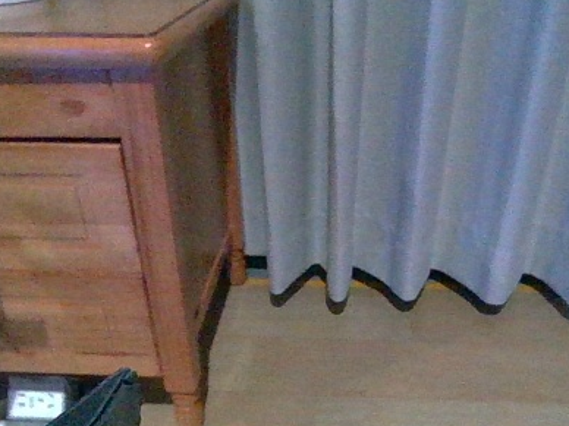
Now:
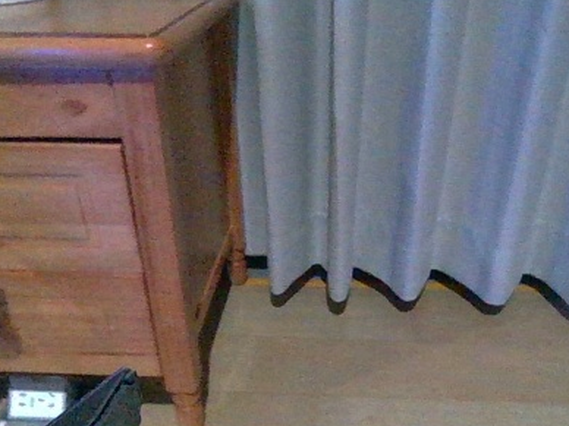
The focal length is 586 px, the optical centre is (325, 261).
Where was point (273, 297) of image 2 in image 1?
[272, 297]
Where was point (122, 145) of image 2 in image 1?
[121, 145]
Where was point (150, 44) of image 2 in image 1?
[149, 44]
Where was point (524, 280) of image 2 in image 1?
[523, 280]
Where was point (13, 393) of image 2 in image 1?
[13, 393]
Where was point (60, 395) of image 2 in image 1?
[60, 396]
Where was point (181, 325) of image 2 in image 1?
[180, 325]
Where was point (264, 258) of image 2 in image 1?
[264, 258]
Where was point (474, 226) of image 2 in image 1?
[473, 225]
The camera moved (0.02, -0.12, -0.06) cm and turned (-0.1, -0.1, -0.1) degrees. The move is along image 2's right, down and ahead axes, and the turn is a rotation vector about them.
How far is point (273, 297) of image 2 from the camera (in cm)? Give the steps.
Match in image 1: (272, 297)
Lens distortion: small
Without the rotation = (272, 297) rotated by (0.1, 0.1, 0.1) degrees = (273, 296)
Parallax in y = 296 − 297 = -1 px, too small to triangulate
Estimated depth ≈ 105.3 cm
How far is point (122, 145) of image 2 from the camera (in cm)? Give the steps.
Match in image 1: (121, 145)
Lens distortion: small
Without the rotation = (121, 145) rotated by (0.1, 0.1, 0.1) degrees = (122, 144)
Parallax in y = 144 − 145 = -1 px, too small to triangulate
Estimated depth ≈ 52.6 cm
